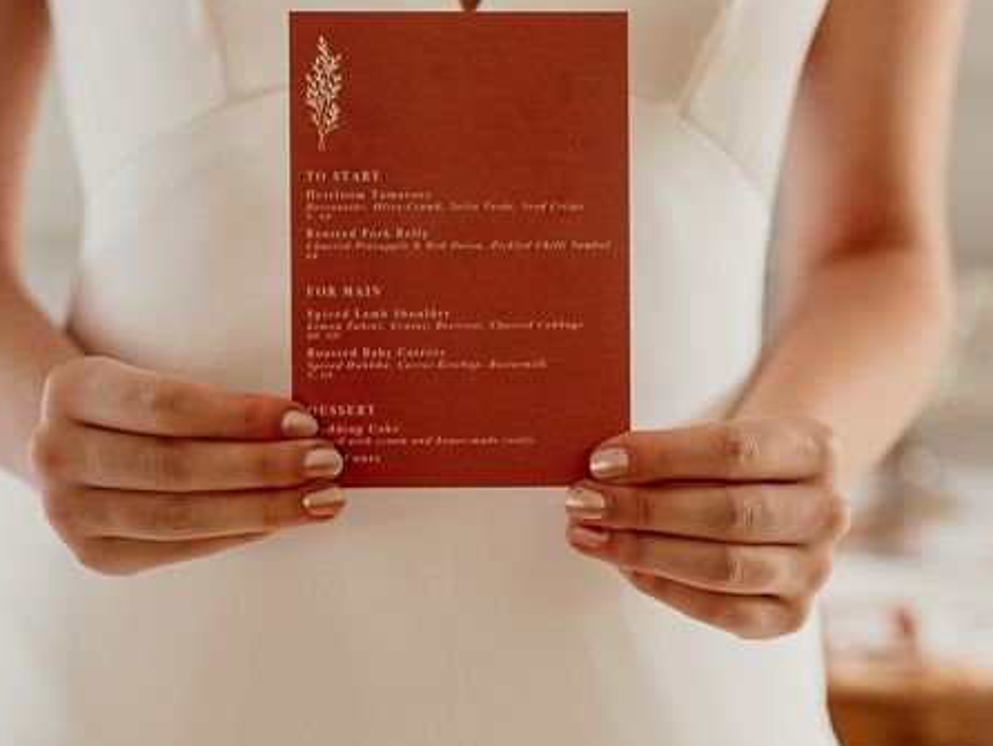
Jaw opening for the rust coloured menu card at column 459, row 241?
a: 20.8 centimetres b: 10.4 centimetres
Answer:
b: 10.4 centimetres
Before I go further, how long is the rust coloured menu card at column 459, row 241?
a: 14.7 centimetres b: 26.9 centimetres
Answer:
a: 14.7 centimetres
